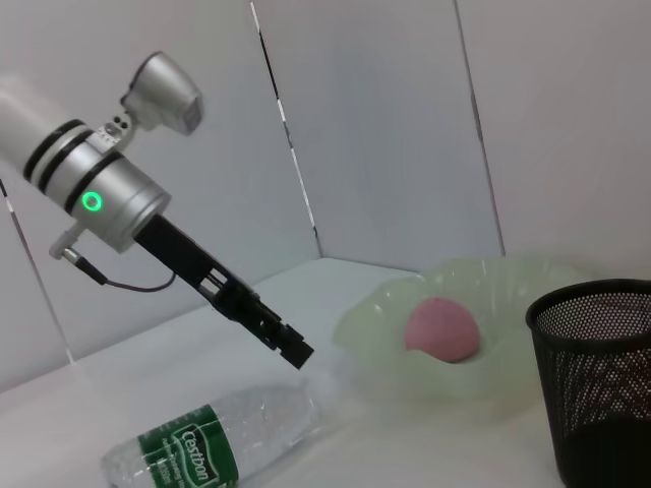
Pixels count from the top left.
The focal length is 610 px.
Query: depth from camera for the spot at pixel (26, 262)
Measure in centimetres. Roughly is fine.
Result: Around 78 cm
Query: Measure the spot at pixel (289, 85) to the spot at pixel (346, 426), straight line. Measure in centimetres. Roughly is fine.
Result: Around 56 cm
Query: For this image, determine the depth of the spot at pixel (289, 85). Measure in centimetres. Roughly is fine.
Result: Around 90 cm
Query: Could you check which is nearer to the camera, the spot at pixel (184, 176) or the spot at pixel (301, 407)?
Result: The spot at pixel (301, 407)
